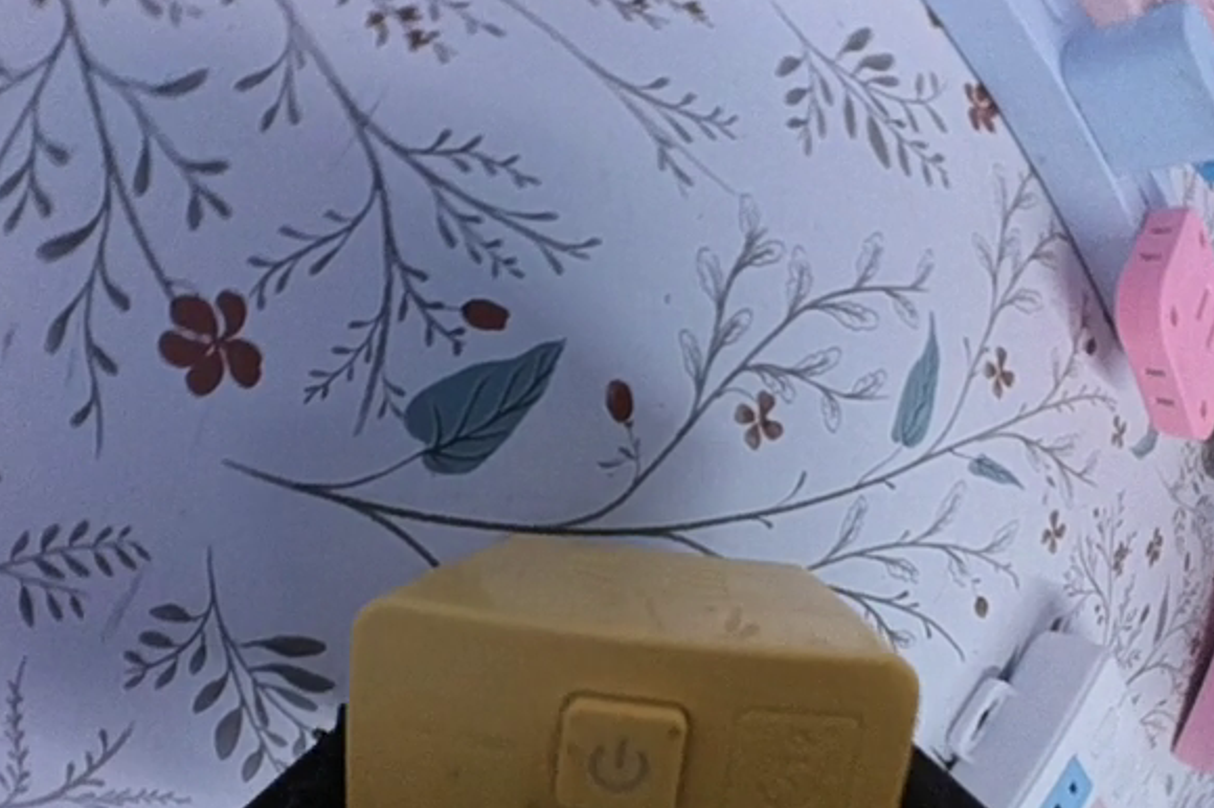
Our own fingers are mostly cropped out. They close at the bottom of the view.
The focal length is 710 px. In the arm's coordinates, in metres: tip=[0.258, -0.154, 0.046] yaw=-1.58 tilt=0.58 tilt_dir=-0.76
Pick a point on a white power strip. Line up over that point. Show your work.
White power strip: at (1058, 754)
Spot straight below the gripper: (614, 770)
Gap right in the image: about 0.147 m
Gap up in the image: about -0.052 m, after correcting for the viewing angle (in raw pixels, the point is above the landing spot)
Image right, in the arm's axes = (cos(yaw), sin(yaw)) = (cos(-1.58), sin(-1.58)) = (-0.009, -1.000)
Image up, in the arm's axes = (-sin(yaw), cos(yaw)) = (1.000, -0.009)
Move = gap right * image right + gap up * image up = 0.147 * (-0.009, -1.000) + (-0.052) * (1.000, -0.009) = (-0.053, -0.147) m
New position = tip + move = (0.258, -0.154) + (-0.053, -0.147) = (0.205, -0.301) m
Length of the move = sqrt((-0.053)^2 + (-0.147)^2) = 0.156 m
Already lined up (within 0.02 m)? 0.156 >= 0.02, so no
